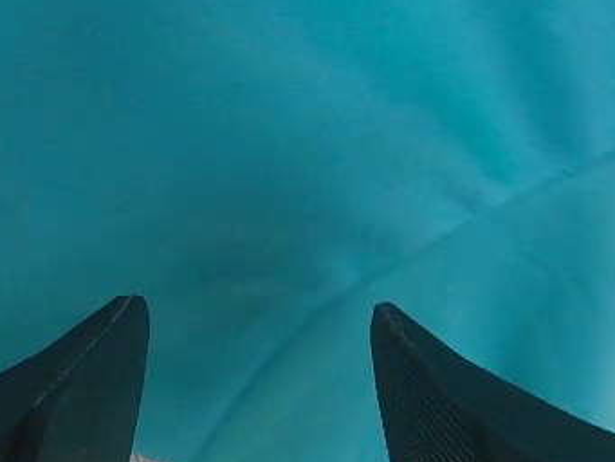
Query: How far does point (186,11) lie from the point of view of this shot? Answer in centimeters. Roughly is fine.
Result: 14 cm
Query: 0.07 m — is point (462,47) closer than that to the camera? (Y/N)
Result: N
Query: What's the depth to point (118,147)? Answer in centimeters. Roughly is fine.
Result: 15 cm
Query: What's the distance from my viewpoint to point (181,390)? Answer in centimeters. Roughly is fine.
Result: 18 cm
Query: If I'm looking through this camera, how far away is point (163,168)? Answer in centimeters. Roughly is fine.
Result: 15 cm
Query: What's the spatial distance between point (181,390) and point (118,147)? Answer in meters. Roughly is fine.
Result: 0.07 m
